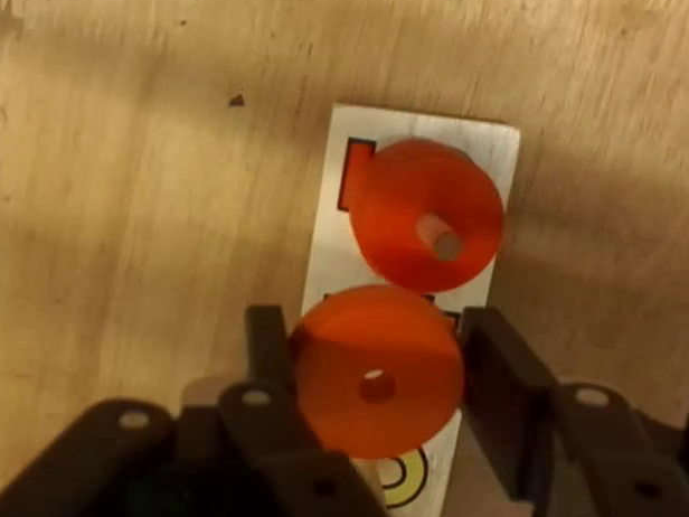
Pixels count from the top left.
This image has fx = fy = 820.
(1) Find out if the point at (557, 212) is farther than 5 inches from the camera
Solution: Yes.
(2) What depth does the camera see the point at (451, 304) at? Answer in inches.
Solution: About 10.3 inches.
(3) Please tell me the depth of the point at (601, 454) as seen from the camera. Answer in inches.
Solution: About 4.4 inches.
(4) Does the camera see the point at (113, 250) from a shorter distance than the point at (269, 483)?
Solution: No.
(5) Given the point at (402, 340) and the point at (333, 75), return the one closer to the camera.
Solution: The point at (402, 340).
